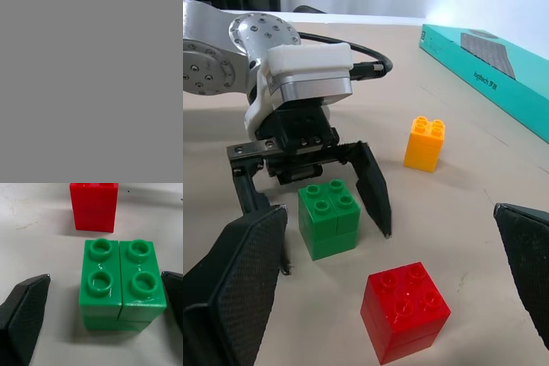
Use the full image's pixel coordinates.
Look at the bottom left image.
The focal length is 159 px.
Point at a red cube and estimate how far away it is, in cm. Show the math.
Location: (93, 202)
Edge pixels: (71, 200), (116, 203)
Size in the image = sqrt((116 - 71)^2 + (203 - 200)^2) = 45 px
True size: about 3.0 cm
Depth = focal length * true size / size in the image = 159 * 3.0 / 45 = 10.6 cm
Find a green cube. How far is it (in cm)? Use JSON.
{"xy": [124, 286], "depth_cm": 6.5}
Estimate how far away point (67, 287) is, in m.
0.10
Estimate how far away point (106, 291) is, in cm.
6.1
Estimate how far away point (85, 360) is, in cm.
7.7
